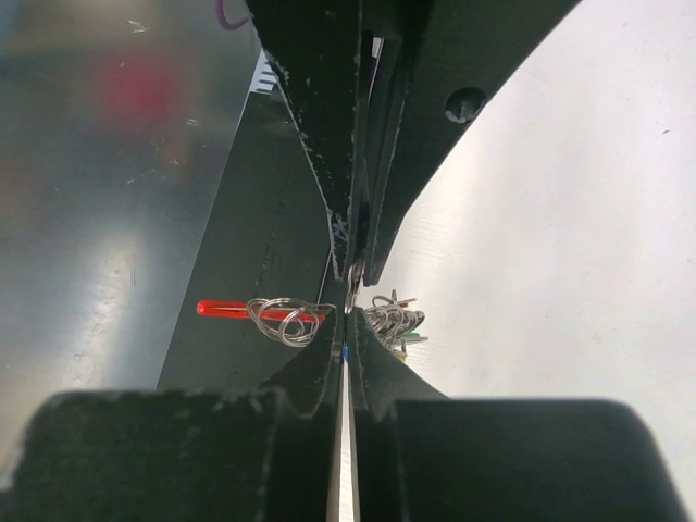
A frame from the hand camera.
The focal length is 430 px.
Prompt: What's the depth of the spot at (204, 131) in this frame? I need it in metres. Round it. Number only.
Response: 0.45

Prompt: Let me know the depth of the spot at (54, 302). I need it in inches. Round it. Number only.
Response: 16

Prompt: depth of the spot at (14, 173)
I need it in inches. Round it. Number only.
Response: 18

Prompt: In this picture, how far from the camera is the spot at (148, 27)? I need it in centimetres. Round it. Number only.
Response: 48

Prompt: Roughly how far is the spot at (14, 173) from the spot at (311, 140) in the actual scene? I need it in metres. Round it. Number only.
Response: 0.50

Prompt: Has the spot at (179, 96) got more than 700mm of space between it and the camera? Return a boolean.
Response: False

